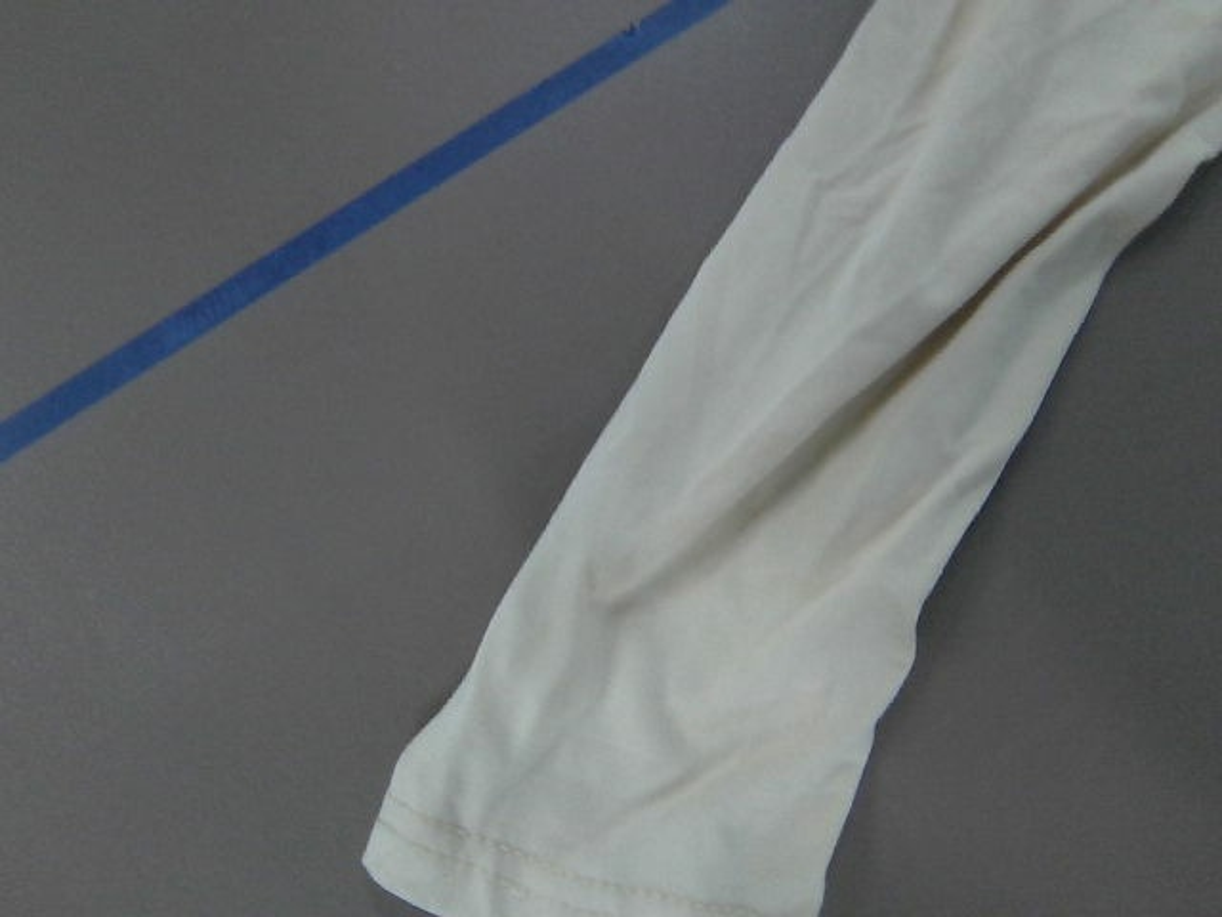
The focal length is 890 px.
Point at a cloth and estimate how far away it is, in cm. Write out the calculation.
Pixel: (646, 749)
Opposite edges: (645, 361), (963, 529)
Span in pixels = sqrt((963 - 645)**2 + (529 - 361)**2) = 360 px
Real span ~ 8.5 cm
Depth = focal length * real span / span in pixels = 890 * 8.5 / 360 = 21.0 cm
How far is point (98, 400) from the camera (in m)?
0.230
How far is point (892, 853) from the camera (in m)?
0.202
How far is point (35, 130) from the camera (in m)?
0.246
